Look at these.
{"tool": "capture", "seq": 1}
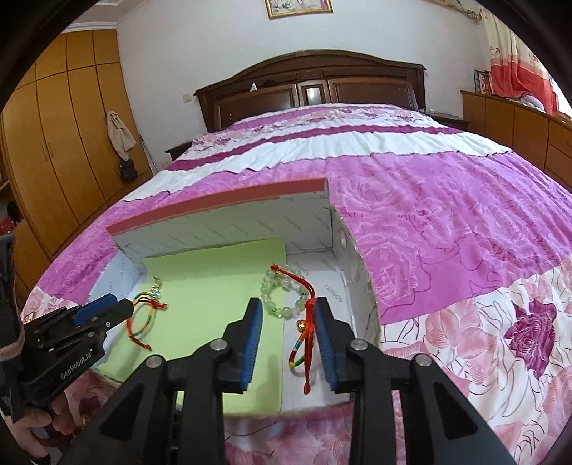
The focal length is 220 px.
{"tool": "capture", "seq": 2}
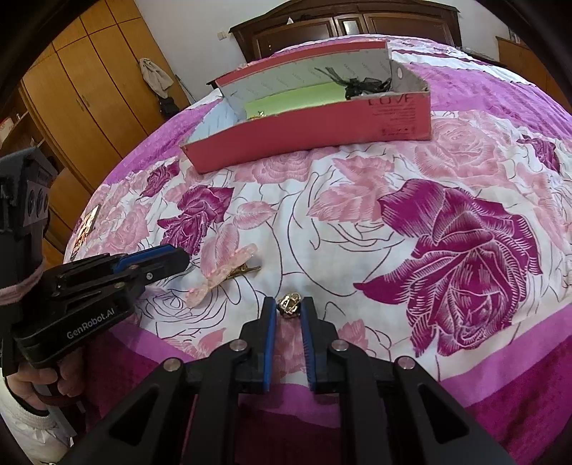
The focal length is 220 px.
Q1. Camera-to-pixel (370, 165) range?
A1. 16.0 centimeters from the camera.

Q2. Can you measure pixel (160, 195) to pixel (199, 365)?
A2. Around 25.0 centimeters, point to point.

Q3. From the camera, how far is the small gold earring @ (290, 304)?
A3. Roughly 11.8 centimeters.

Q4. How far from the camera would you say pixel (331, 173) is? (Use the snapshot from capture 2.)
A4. Depth: 16.9 centimeters.

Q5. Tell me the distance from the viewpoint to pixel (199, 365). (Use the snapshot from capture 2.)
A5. 6.6 centimeters from the camera.

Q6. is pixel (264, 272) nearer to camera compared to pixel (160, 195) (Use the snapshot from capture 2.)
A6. yes

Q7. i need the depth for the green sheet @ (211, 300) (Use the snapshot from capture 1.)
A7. 20.2 centimeters.

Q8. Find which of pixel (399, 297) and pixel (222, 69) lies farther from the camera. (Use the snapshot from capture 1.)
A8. It's pixel (222, 69).

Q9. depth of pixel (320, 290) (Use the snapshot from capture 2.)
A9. Approximately 11.9 centimeters.

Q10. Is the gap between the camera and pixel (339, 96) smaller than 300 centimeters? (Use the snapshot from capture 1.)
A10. yes

